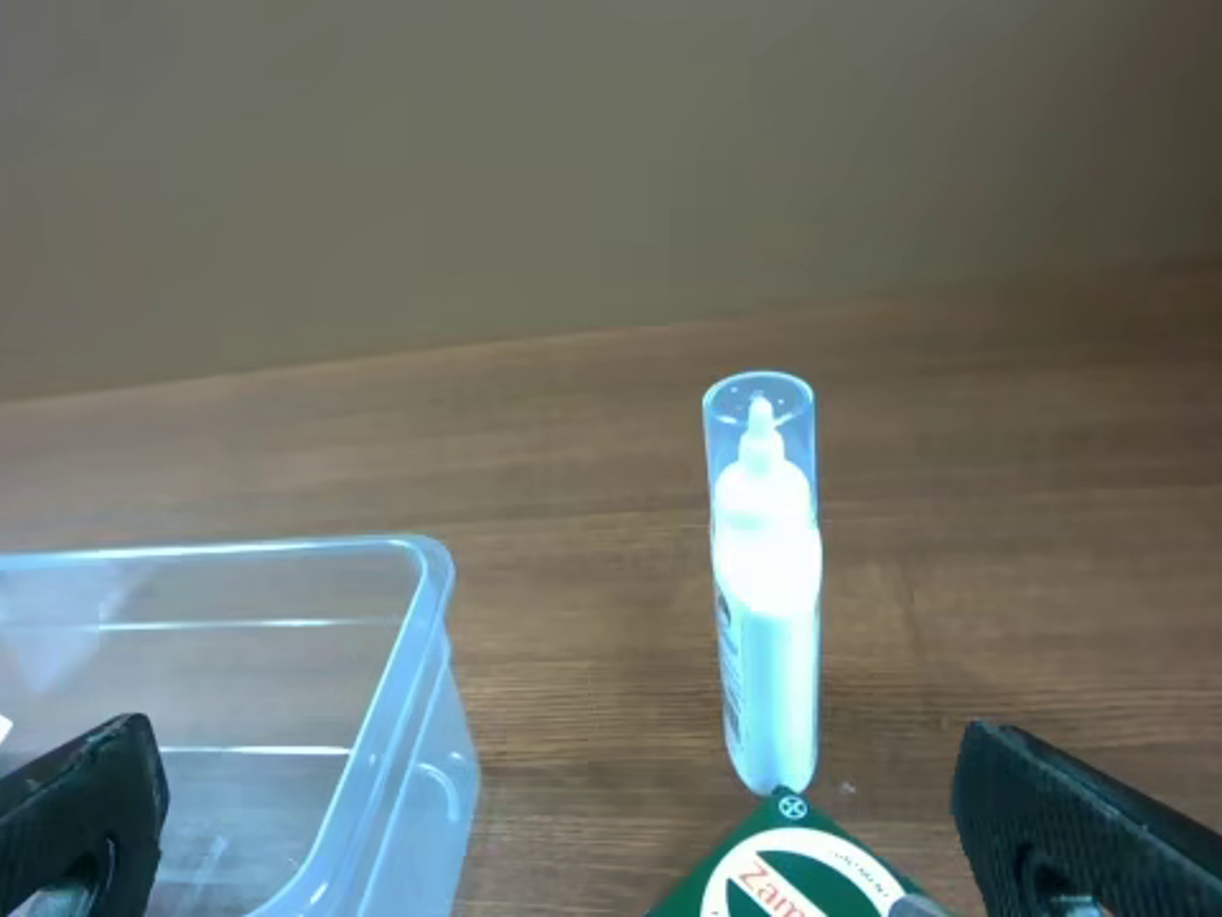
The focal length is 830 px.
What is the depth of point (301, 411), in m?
0.58
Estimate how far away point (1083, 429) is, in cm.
41.4
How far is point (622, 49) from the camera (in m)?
0.51
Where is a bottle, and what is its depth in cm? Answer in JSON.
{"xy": [782, 737], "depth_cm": 25.1}
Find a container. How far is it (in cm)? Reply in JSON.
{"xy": [268, 640], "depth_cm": 29.7}
